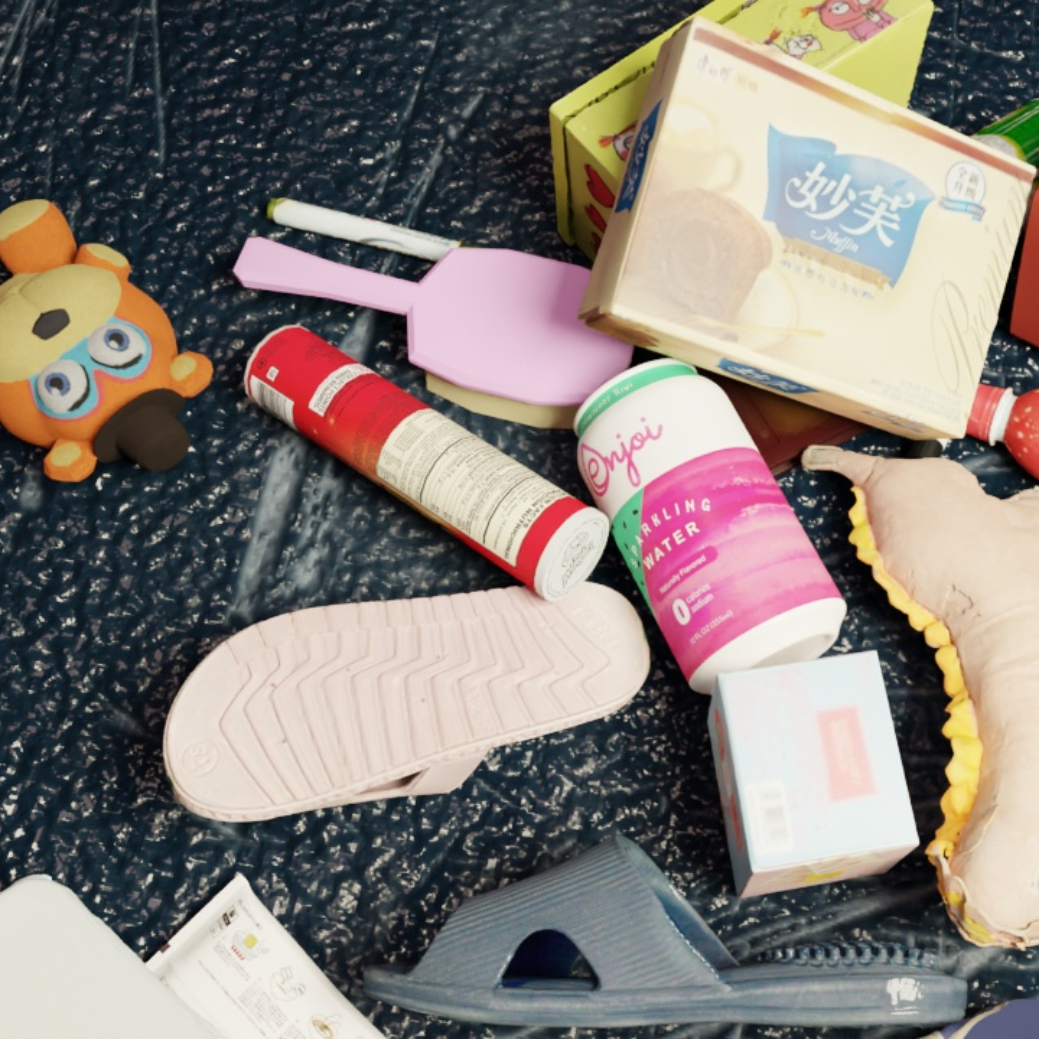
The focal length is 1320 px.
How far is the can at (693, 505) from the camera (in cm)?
68.6
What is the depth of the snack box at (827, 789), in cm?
63.5
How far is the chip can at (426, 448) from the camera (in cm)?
69.8
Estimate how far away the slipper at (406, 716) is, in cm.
66.1
